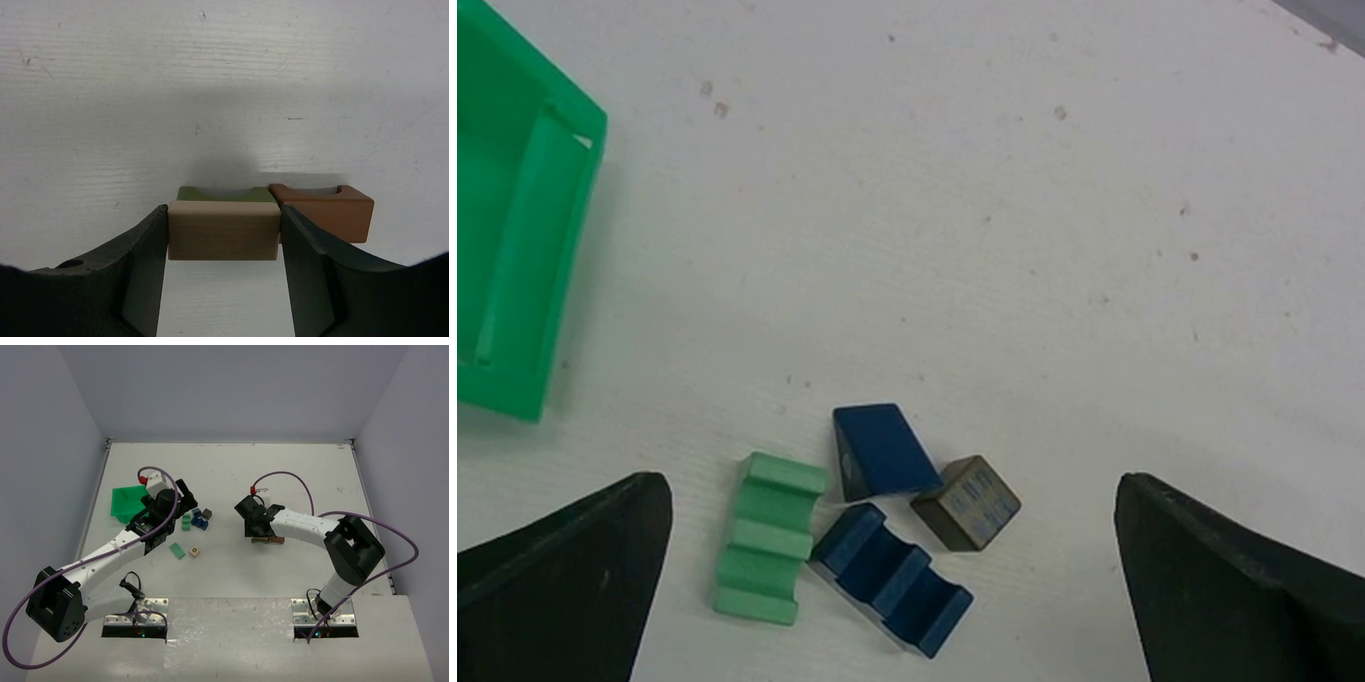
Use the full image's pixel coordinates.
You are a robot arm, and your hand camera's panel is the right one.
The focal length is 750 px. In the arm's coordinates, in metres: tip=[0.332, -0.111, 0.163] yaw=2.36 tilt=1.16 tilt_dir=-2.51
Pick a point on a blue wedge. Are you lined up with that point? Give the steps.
Blue wedge: at (884, 450)
Where the gripper would land if lowered straight down: (763, 572)
Error right in the image ≈ 0.044 m
Error up in the image ≈ 0.049 m
Image right, in the arm's axes = (cos(yaw), sin(yaw)) = (cos(2.36), sin(2.36)) = (-0.710, 0.704)
Image up, in the arm's axes = (-sin(yaw), cos(yaw)) = (-0.704, -0.710)
Move = error right × image right + error up × image up = 0.044 × (-0.710, 0.704) + 0.049 × (-0.704, -0.710) = (-0.066, -0.004) m
Goal = tip + move = (0.332, -0.111) + (-0.066, -0.004) = (0.266, -0.115) m
Length of the move = √((-0.066)² + (-0.004)²) = 0.066 m
Lined up (within 0.02 m)? 0.066 ≥ 0.02, so no
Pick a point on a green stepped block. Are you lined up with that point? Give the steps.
Green stepped block: at (766, 538)
Where the gripper would land if lowered straight down: (763, 572)
Error right in the image ≈ -0.002 m
Error up in the image ≈ 0.012 m
Image right, in the arm's axes = (cos(yaw), sin(yaw)) = (cos(2.36), sin(2.36)) = (-0.710, 0.704)
Image up, in the arm's axes = (-sin(yaw), cos(yaw)) = (-0.704, -0.710)
Move = error right × image right + error up × image up = -0.002 × (-0.710, 0.704) + 0.012 × (-0.704, -0.710) = (-0.007, -0.010) m
Goal = tip + move = (0.332, -0.111) + (-0.007, -0.010) = (0.325, -0.121) m
Length of the move = √((-0.007)² + (-0.010)²) = 0.012 m
Lined up (within 0.02 m)? 0.012 < 0.02, so yes
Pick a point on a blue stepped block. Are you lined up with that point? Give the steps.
Blue stepped block: at (892, 578)
Where the gripper would land if lowered straight down: (763, 572)
Error right in the image ≈ 0.048 m
Error up in the image ≈ -0.002 m
Image right, in the arm's axes = (cos(yaw), sin(yaw)) = (cos(2.36), sin(2.36)) = (-0.710, 0.704)
Image up, in the arm's axes = (-sin(yaw), cos(yaw)) = (-0.704, -0.710)
Move = error right × image right + error up × image up = 0.048 × (-0.710, 0.704) + (-0.002) × (-0.704, -0.710) = (-0.033, 0.035) m
Goal = tip + move = (0.332, -0.111) + (-0.033, 0.035) = (0.299, -0.076) m
Length of the move = √((-0.033)² + 0.035²) = 0.048 m
Lined up (within 0.02 m)? 0.048 ≥ 0.02, so no
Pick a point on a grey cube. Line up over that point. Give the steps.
Grey cube: at (969, 501)
Where the gripper would land if lowered straight down: (763, 572)
Error right in the image ≈ 0.080 m
Error up in the image ≈ 0.030 m
Image right, in the arm's axes = (cos(yaw), sin(yaw)) = (cos(2.36), sin(2.36)) = (-0.710, 0.704)
Image up, in the arm's axes = (-sin(yaw), cos(yaw)) = (-0.704, -0.710)
Move = error right × image right + error up × image up = 0.080 × (-0.710, 0.704) + 0.030 × (-0.704, -0.710) = (-0.078, 0.035) m
Goal = tip + move = (0.332, -0.111) + (-0.078, 0.035) = (0.254, -0.076) m
Length of the move = √((-0.078)² + 0.035²) = 0.085 m
Lined up to begin with (within 0.02 m)? 0.085 ≥ 0.02, so no
